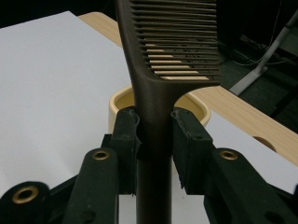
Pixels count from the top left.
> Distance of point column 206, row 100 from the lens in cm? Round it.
39 centimeters.
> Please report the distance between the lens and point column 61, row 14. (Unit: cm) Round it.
50 centimeters.
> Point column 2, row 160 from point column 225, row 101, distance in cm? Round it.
38 centimeters.
